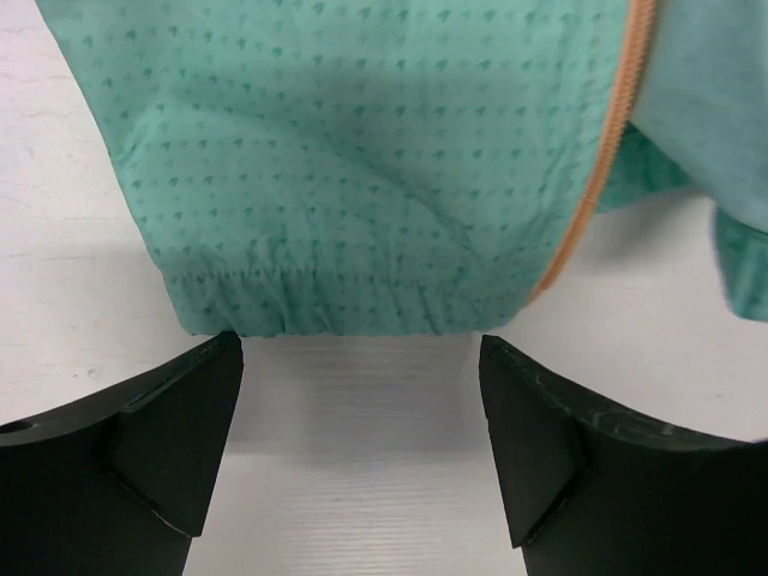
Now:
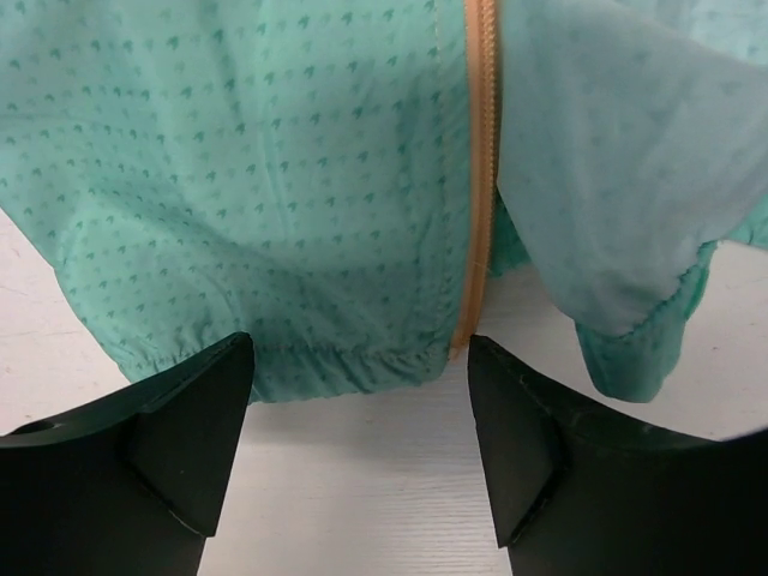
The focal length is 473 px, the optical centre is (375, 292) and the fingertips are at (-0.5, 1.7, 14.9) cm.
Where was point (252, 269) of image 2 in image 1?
[349, 184]
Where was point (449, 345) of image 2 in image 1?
[530, 291]
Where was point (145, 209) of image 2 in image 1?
[243, 100]
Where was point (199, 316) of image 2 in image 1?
[276, 231]
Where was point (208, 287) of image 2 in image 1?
[289, 200]
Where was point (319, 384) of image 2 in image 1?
[393, 319]
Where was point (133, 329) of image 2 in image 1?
[202, 236]
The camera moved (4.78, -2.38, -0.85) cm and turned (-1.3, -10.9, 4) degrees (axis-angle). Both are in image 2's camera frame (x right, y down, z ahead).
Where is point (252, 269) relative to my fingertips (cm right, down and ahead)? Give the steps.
Same point in image 1: (349, 184)
Lens distortion: small
With the camera's turn undone = (349, 184) rotated by (1.3, 10.9, -4) degrees = (431, 171)
Shift in x = 431 - 252 = 179 px
Pixels from centre = 431 - 375 = 56 px
Depth = (focal length * move right - pixels from centre * move ahead) / shift = (473 * 4.78 - 56 * (-0.85)) / 179 = (2260.94 - (-47.6)) / 179 = 2308.54 / 179 = 12.9 cm
Right of the camera = (x - centre x) * depth / focal length = (252 - 375) * 12.9 / 473 = -3.4 cm
Down from the camera = (y - centre y) * depth / focal length = (269 - 292) * 12.9 / 473 = -0.6 cm
Offset = (right, down, depth) - fingertips = (-3.4, -0.6, 12.9) - (-0.5, 1.7, 14.9) = (-2.9, -2.3, -2.0) cm
Between the fingers? no
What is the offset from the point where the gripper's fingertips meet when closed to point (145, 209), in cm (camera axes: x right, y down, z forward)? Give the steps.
Same point in image 1: (243, 100)
Lens distortion: small
With the camera's turn undone = (243, 100) rotated by (1.3, 10.9, -4) degrees = (322, 101)
Shift in x = 322 - 145 = 177 px
Pixels from centre = 322 - 375 = -53 px
Depth = (focal length * move right - pixels from centre * move ahead) / shift = (473 * 4.78 - (-53) * (-0.85)) / 177 = (2260.94 - 45.05) / 177 = 2215.89 / 177 = 12.5 cm
Right of the camera = (x - centre x) * depth / focal length = (145 - 375) * 12.5 / 473 = -6.1 cm
Down from the camera = (y - centre y) * depth / focal length = (209 - 292) * 12.5 / 473 = -2.2 cm
Offset = (right, down, depth) - fingertips = (-6.1, -2.2, 12.5) - (-0.5, 1.7, 14.9) = (-5.6, -3.9, -2.4) cm
Between the fingers? no
